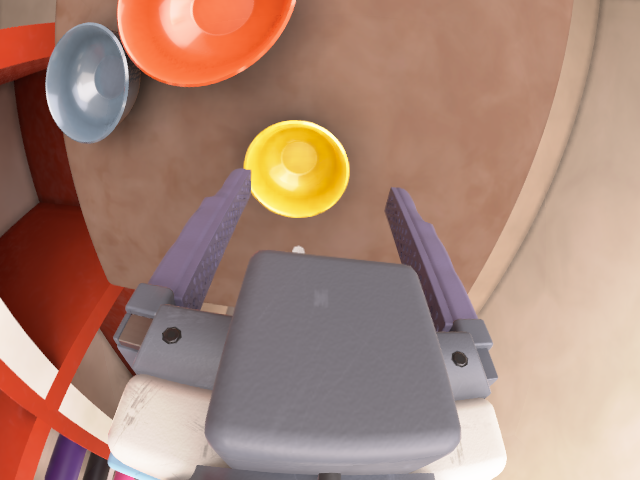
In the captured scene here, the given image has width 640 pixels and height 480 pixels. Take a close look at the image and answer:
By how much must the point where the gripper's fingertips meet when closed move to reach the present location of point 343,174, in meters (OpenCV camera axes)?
(0.017, -0.017, 0.035)

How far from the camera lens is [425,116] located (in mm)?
208

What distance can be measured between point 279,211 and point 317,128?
7.1cm

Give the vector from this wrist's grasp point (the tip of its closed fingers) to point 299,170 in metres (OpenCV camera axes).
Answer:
(-0.017, -0.028, 0.066)

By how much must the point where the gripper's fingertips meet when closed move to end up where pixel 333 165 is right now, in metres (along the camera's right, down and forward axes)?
(0.011, -0.029, 0.054)

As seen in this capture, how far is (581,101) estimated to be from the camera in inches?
31.27

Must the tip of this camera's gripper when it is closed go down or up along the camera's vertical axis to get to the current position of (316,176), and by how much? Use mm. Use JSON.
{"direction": "up", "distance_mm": 23}

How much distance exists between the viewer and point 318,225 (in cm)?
27.2

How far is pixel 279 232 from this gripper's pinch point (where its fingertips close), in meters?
0.120

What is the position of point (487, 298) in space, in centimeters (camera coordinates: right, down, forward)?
(100.1, 34.9, 149.9)

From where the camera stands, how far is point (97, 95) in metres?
0.182

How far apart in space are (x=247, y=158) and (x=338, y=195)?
71 mm

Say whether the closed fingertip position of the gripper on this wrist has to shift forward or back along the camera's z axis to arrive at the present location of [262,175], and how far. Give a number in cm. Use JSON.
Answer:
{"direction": "forward", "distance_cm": 5.5}

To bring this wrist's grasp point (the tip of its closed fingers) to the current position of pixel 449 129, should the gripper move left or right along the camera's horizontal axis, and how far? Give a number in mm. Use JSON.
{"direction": "right", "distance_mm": 109}

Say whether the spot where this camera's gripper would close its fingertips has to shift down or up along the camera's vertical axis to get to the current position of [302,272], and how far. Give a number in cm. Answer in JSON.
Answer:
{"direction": "down", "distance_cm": 3.5}

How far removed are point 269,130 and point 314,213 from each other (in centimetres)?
7.2

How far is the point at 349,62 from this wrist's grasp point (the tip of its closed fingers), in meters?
0.107

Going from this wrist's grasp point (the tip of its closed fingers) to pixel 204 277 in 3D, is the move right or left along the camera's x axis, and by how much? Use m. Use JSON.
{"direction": "left", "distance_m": 0.042}

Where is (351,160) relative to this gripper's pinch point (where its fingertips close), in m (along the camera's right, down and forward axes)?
(0.026, -0.037, 0.068)

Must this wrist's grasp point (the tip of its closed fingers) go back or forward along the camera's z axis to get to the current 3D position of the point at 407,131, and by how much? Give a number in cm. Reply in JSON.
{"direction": "forward", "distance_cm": 5.1}
